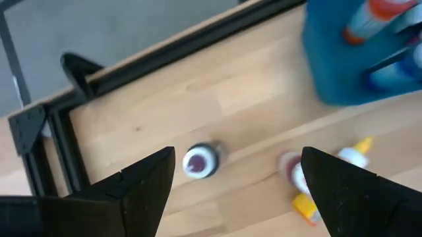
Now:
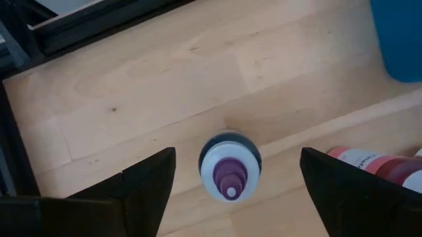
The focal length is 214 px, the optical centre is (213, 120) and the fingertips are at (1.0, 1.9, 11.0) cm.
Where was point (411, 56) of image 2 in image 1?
[333, 87]
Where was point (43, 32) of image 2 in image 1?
[95, 83]
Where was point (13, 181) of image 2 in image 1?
[76, 176]
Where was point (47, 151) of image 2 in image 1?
[95, 158]
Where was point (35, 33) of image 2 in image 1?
[90, 84]
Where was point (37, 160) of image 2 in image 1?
[90, 163]
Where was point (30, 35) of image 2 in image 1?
[88, 85]
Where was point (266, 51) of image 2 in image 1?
[236, 88]
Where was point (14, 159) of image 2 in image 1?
[77, 163]
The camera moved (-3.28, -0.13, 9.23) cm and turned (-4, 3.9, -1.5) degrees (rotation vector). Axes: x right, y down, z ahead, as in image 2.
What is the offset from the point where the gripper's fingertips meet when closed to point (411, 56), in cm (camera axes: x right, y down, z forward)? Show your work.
Same point in image 1: (333, 87)
Lens distortion: small
With the camera's turn undone = (333, 87) rotated by (4, -3.9, 1.5) degrees = (317, 76)
Parallax in x = 317 - 411 = -94 px
Pixels from centre = 317 - 213 = 104 px
Depth = (focal length · move right - pixels from centre · move ahead) / parallax = (214 · (-3.28) - 104 · 9.23) / (-94) = (-701.92 - 959.92) / (-94) = -1661.84 / (-94) = 17.7 cm
Right of the camera ≈ 16.6 cm
Down from the camera ≈ -5.4 cm
From the fingertips = (right, down, depth) - fingertips = (16.6, -5.4, 17.7) - (1.0, 1.9, 11.0) = (15.6, -7.3, 6.7) cm
If I closed now, would that point be between the fingertips? no
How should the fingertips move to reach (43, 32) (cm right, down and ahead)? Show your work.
Same point in image 1: (95, 83)
Lens distortion: small
With the camera's turn undone = (95, 83) rotated by (4, -3.9, 1.5) degrees = (74, 62)
Parallax in x = 74 - 43 = 31 px
Pixels from centre = 74 - 213 = -139 px
Depth = (focal length · move right - pixels from centre · move ahead) / parallax = (214 · (-3.28) - (-139) · 9.23) / 31 = (-701.92 - (-1282.97)) / 31 = 581.05 / 31 = 18.7 cm
Right of the camera ≈ -15.1 cm
Down from the camera ≈ -7.8 cm
From the fingertips = (right, down, depth) - fingertips = (-15.1, -7.8, 18.7) - (1.0, 1.9, 11.0) = (-16.1, -9.7, 7.7) cm
If I closed now, would that point be between the fingertips? no
